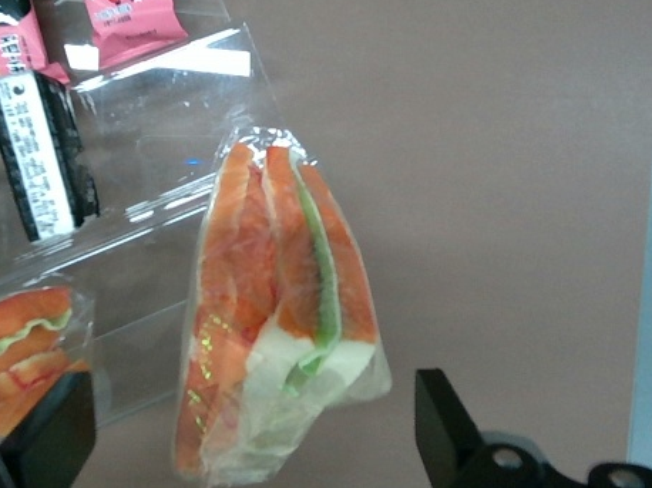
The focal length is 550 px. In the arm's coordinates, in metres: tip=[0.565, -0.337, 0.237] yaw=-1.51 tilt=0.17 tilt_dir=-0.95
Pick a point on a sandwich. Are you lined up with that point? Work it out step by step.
Sandwich: pixel (276, 316)
Where the gripper would land: (258, 371)
Offset right in the picture ~ 0.004 m
Offset up in the picture ~ 0.018 m
Picture right, in the arm's axes = (cos(yaw), sin(yaw)) = (cos(-1.51), sin(-1.51)) = (0.061, -0.998)
Picture up, in the arm's axes = (-sin(yaw), cos(yaw)) = (0.998, 0.061)
Move = offset right * picture right + offset up * picture up = 0.004 * (0.061, -0.998) + 0.018 * (0.998, 0.061) = (0.018, -0.003) m
Goal = tip + move = (0.565, -0.337) + (0.018, -0.003) = (0.583, -0.340) m
Length of the move = sqrt(0.018**2 + (-0.003)**2) = 0.018 m
Lined up (within 0.02 m)? 0.018 < 0.02, so yes
